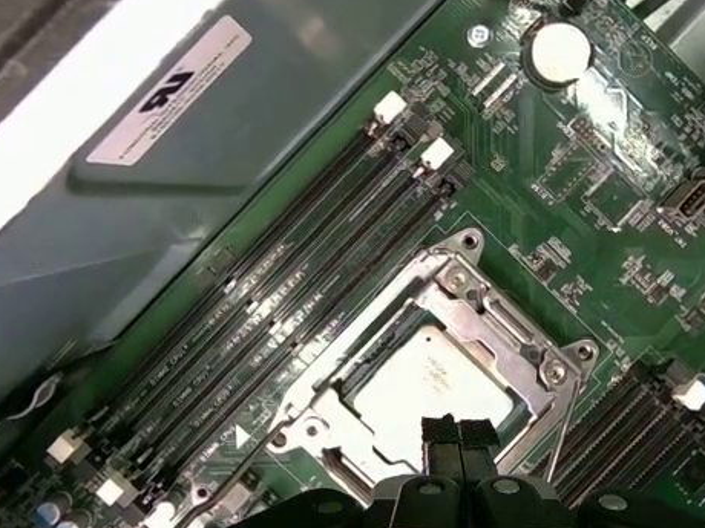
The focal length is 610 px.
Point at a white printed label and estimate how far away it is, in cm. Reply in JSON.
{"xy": [226, 40], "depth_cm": 9.5}
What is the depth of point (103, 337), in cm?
20.3
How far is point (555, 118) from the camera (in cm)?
20.8
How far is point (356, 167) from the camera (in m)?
0.203
